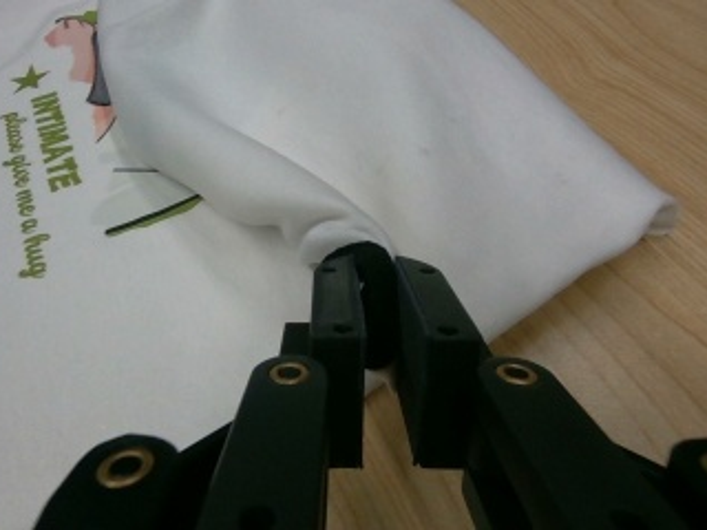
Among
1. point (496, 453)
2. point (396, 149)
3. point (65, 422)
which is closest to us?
point (496, 453)

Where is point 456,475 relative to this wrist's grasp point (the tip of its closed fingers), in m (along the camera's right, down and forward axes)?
(0.021, 0.043, 0.001)

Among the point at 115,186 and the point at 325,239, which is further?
the point at 115,186

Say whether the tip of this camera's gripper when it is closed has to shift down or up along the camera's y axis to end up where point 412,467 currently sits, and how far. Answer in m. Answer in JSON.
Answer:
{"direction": "down", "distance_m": 0.042}

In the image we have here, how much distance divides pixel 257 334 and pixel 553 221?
0.271 feet

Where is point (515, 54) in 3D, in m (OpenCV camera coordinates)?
(0.066, -0.086, 0.198)

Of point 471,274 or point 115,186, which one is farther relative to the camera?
point 115,186

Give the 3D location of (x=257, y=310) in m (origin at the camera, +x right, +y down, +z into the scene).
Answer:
(-0.026, 0.012, 0.128)

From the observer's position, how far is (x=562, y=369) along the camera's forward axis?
126 mm

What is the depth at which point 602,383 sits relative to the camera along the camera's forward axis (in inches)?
4.87

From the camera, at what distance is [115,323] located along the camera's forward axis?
0.138 m

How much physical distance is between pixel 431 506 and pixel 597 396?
5.0 cm

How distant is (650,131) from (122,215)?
0.185m

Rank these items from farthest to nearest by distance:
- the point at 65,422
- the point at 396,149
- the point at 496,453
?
the point at 396,149 → the point at 65,422 → the point at 496,453

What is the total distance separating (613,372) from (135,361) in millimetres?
127

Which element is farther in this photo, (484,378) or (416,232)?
(416,232)

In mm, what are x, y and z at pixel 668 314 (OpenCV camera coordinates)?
(84, 13, 133)

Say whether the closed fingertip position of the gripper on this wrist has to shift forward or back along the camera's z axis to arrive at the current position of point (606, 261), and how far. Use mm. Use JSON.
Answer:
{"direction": "forward", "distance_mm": 21}

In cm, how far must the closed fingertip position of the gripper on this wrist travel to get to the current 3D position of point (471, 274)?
2.7

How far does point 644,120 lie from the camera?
17.4cm

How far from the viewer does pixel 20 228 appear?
0.162 metres

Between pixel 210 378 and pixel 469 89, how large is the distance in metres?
0.130

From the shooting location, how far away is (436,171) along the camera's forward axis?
14.6 cm

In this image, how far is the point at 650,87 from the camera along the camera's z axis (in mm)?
183

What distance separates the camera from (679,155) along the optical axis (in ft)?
0.538

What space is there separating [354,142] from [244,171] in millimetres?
51

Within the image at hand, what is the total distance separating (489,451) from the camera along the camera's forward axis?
68mm
